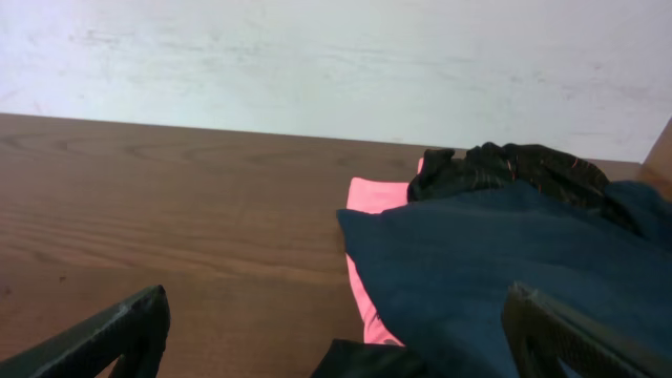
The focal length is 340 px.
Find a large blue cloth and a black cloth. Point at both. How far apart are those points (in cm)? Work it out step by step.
Large blue cloth: at (442, 251), depth ≈ 32.0 cm
Black cloth: at (353, 360), depth ≈ 24.5 cm
Offset across the image ≈ 11.0 cm
Depth offset = 32.0 - 24.5 = 7.5 cm
Straight-line distance = √(offset across the image² + depth offset²) = √(11.0² + 7.5²) = 13.3 cm
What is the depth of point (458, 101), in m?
0.562
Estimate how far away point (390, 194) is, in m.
0.451
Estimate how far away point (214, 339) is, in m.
0.266
